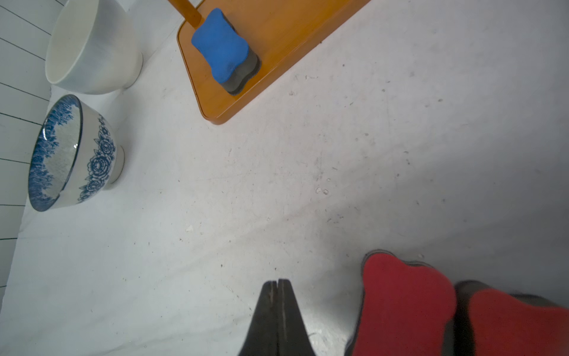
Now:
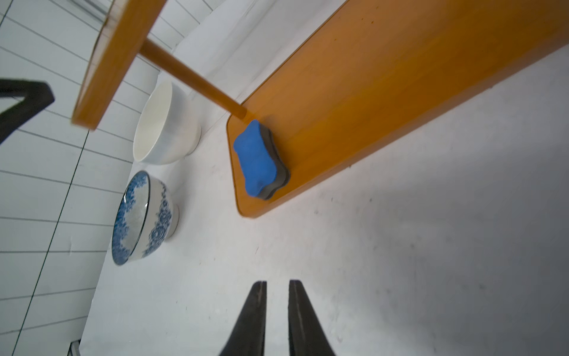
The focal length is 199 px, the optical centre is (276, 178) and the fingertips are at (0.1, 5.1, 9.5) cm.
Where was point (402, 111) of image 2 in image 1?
out of view
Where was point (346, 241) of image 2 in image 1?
[324, 108]
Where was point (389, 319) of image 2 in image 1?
[369, 156]
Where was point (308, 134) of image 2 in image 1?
[276, 19]
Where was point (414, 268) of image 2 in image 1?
[387, 107]
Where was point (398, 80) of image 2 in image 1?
out of view
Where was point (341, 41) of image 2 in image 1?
out of view
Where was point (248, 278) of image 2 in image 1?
[223, 180]
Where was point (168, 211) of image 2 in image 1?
[110, 142]
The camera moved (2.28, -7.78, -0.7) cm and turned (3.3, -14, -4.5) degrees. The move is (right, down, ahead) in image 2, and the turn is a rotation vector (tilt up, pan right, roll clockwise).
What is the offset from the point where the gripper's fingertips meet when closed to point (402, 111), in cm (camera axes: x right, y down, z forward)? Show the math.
Match in image 1: out of view, so can't triangulate
Depth by eye ≈ 13.2 cm
Right of the camera ≈ 8.4 cm
Down from the camera ≈ -4.1 cm
From the fingertips = (right, down, depth) - fingertips = (8.4, -4.1, 13.2) - (0.1, 5.1, 9.5) = (8.3, -9.2, 3.7) cm
Between the fingers? no
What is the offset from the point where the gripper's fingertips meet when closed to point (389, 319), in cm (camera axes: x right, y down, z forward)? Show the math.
Match in image 1: (369, 156)
Lens distortion: small
Corrected for the turn = (369, 156) rotated by (-3.3, 14, 4.5) degrees = (438, 176)
Shift in y = 176 - 319 = -143 px
Pixels from centre = 176 - 178 = -2 px
Depth = (focal length × move down - pixels from centre × move ahead) / shift = (199 × (-7.78) - (-2) × (-0.7)) / (-143) = (-1548.22 - 1.4) / (-143) = -1549.62 / (-143) = 10.8 cm
Right of the camera ≈ 6.1 cm
Down from the camera ≈ 7.1 cm
From the fingertips = (right, down, depth) - fingertips = (6.1, 7.1, 10.8) - (0.1, 5.1, 9.5) = (6.0, 2.0, 1.3) cm
Between the fingers? no
